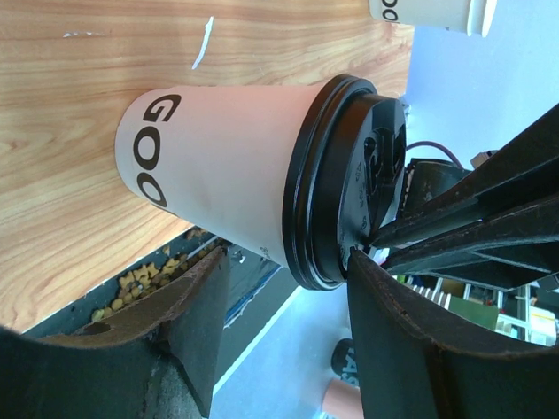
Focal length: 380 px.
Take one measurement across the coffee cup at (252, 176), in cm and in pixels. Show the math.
True size ≈ 6.9 cm
Opposite edges: (220, 236), (302, 86)
Size in the image = √((302 - 220)² + (236 - 86)²) = 171 px
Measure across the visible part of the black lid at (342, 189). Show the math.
True size ≈ 8.2 cm
Opposite edges: (322, 289), (364, 80)
Size in the image = √((364 - 322)² + (289 - 80)²) = 213 px
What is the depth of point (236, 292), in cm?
32.3
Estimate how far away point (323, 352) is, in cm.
61.9
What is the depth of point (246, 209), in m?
0.142
